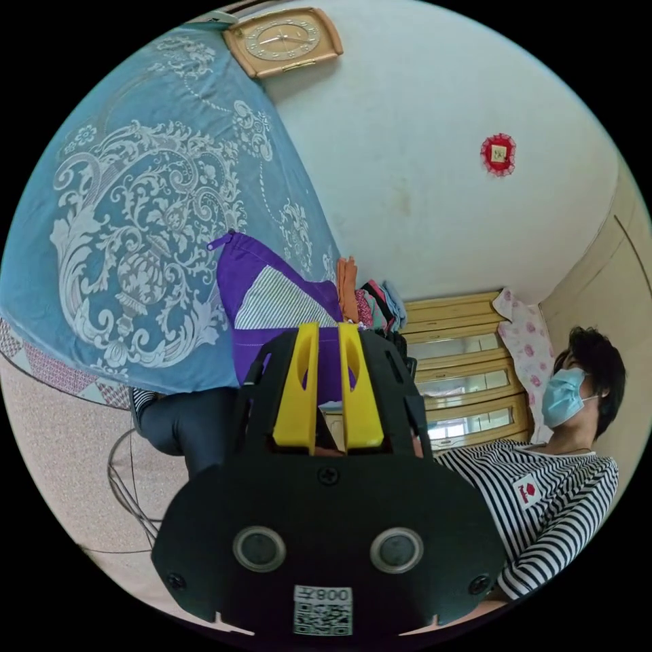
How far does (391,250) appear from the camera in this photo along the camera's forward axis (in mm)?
1397

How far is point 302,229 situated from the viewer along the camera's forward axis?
737 millimetres

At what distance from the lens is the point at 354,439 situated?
63 mm

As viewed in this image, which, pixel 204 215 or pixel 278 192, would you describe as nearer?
pixel 204 215

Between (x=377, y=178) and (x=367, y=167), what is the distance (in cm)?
9.3

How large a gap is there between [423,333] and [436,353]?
0.829ft

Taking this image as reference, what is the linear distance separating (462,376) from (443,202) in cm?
154.8

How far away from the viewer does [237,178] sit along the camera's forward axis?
350 mm

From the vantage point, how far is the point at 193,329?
248 millimetres

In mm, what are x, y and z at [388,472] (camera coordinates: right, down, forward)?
(18, 42, 47)

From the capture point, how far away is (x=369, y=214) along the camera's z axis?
1.103 metres

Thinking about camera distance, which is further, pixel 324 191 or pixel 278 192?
pixel 324 191

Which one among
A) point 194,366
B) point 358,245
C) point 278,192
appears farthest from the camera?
point 358,245

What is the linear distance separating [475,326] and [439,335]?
1.495 feet

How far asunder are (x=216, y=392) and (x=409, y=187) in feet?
4.407

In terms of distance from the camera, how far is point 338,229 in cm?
123.1

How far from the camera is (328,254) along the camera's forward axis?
1.080 metres

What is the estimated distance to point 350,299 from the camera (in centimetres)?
124.4

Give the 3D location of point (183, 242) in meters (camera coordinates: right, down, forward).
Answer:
(-0.233, -0.144, 0.233)

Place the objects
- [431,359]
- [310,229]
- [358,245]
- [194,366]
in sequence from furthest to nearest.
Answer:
[431,359], [358,245], [310,229], [194,366]

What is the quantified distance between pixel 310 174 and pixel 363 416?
120.6 cm

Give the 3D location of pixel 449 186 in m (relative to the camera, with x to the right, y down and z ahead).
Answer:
(0.758, -0.905, 0.829)
